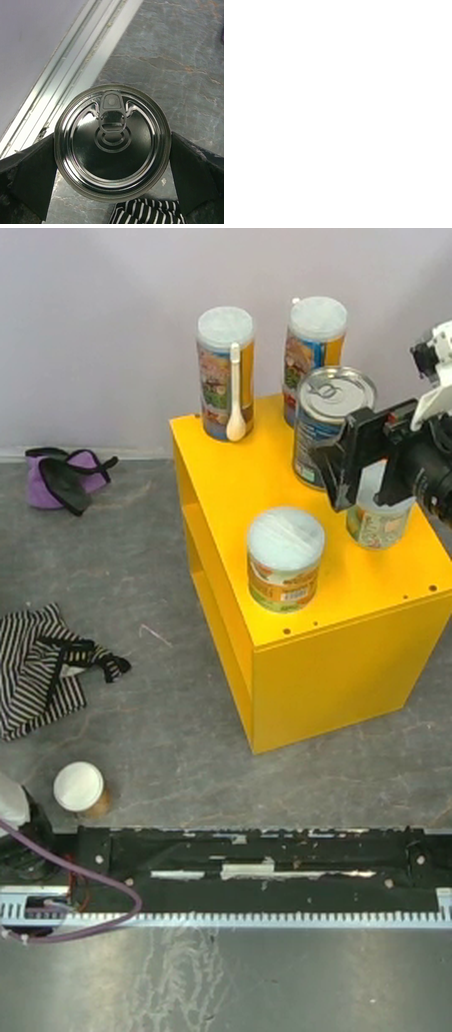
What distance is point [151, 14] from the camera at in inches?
9.6 inches
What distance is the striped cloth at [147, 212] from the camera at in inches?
8.5 inches
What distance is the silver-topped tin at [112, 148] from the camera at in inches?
5.0 inches
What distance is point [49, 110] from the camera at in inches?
10.1 inches
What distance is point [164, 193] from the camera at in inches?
9.6 inches
